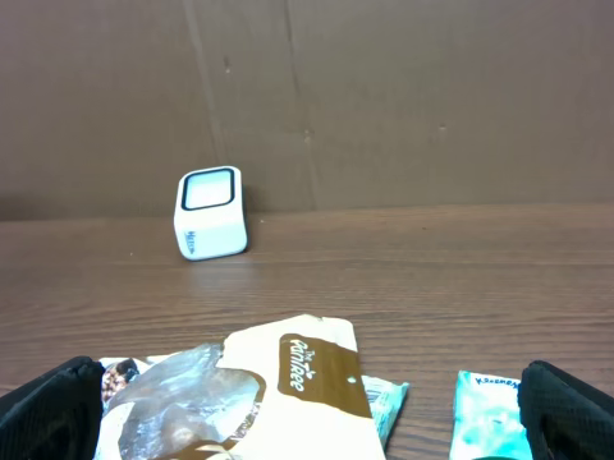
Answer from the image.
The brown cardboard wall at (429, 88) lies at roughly 0.539 meters from the camera.
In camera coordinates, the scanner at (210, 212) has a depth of 0.540 meters.
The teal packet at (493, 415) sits 0.254 meters from the camera.
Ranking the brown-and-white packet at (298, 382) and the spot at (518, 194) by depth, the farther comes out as the spot at (518, 194).
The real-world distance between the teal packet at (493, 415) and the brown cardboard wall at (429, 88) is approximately 0.418 meters.
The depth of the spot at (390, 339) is 0.369 meters.
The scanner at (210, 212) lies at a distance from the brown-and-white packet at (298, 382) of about 0.315 meters.
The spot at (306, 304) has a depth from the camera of 0.436 meters.
